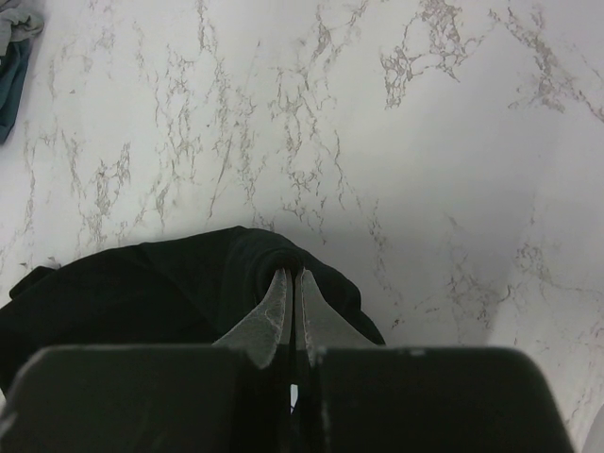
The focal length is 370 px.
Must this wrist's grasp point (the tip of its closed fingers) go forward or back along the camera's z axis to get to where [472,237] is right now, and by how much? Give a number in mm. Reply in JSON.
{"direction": "forward", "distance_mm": 112}

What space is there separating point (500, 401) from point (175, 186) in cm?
39.9

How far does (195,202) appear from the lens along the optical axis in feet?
1.247

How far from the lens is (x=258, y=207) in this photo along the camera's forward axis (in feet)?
1.131

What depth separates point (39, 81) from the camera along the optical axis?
21.39 inches

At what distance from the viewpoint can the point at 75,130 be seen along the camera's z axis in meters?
0.488

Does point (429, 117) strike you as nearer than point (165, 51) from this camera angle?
Yes

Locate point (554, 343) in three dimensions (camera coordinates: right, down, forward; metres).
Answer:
(0.162, 0.074, 0.233)

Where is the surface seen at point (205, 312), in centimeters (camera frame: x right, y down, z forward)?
(-8.7, 7.8, 33.8)

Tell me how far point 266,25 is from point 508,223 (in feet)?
0.941

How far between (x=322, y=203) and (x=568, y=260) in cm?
17.9

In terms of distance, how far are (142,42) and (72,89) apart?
0.138 meters

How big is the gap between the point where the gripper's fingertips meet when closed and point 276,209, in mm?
192

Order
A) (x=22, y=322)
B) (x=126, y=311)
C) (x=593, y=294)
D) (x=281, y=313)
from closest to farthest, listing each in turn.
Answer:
(x=281, y=313)
(x=593, y=294)
(x=126, y=311)
(x=22, y=322)

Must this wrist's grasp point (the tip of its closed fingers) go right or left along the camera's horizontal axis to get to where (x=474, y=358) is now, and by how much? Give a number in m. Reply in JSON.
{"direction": "right", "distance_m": 0.018}

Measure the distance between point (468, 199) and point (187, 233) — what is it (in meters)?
0.267

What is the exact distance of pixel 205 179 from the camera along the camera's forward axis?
0.377 metres

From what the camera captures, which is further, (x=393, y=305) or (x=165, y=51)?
(x=165, y=51)

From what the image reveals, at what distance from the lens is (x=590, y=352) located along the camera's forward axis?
0.736ft

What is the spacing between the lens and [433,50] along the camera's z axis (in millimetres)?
286

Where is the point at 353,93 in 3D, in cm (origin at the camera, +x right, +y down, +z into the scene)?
(4.5, -11.4, 31.3)

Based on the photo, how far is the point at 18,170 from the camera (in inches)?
21.43

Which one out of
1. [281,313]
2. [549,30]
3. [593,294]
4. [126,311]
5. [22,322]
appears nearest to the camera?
[281,313]

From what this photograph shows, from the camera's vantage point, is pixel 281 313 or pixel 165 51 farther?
pixel 165 51

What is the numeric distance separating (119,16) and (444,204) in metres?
0.470

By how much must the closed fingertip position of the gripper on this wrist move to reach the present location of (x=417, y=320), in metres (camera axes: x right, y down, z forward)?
(0.088, 0.048, 0.122)

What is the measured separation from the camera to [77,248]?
46.1 cm
